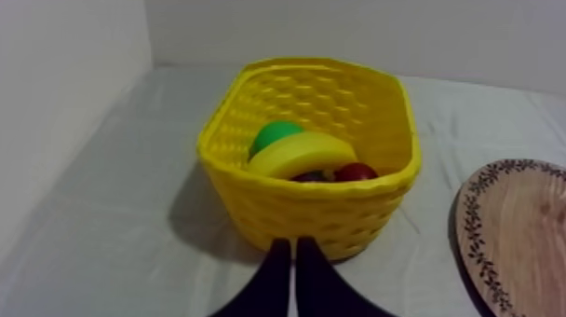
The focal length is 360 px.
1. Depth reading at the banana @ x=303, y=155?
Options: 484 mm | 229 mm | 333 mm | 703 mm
333 mm
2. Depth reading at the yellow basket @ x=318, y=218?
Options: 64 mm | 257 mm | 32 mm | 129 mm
257 mm
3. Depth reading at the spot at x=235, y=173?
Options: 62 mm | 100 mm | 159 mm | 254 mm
254 mm
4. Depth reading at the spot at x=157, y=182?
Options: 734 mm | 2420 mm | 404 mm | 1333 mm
404 mm
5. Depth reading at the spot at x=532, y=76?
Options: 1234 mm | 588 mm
588 mm
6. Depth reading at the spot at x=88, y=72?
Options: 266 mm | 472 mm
472 mm
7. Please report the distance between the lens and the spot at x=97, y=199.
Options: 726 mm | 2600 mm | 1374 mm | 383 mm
383 mm
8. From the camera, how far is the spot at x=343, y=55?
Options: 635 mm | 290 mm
635 mm
